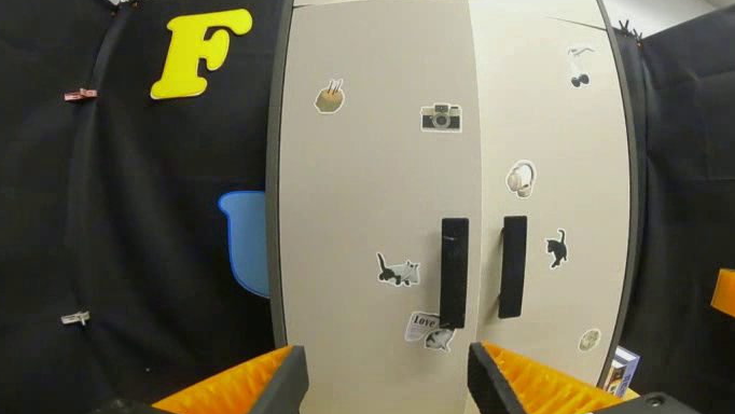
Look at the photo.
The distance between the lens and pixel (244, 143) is 33.6 in.
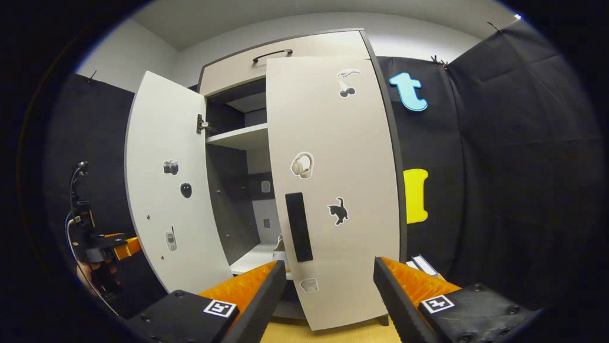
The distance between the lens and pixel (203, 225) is 17.2 in.
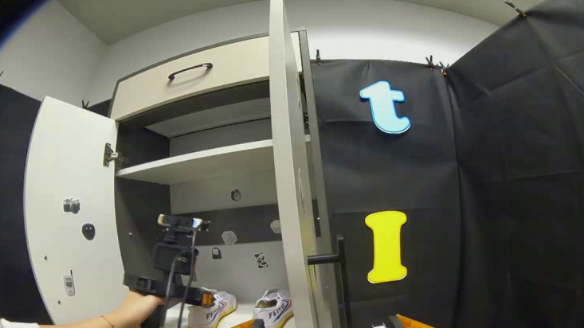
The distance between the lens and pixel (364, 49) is 45.2 in.
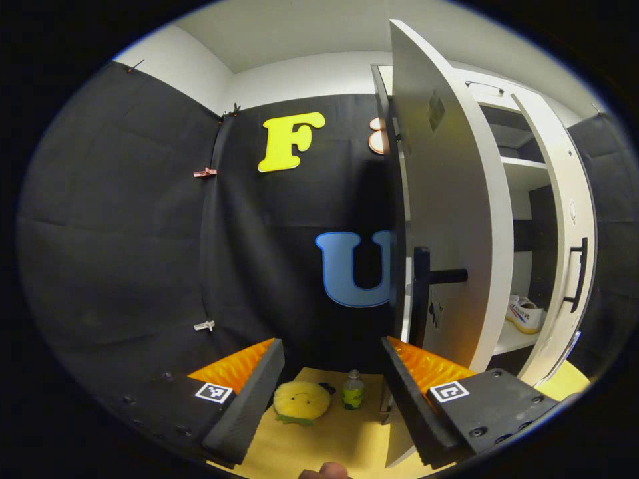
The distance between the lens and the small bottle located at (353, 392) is 18.4 in.
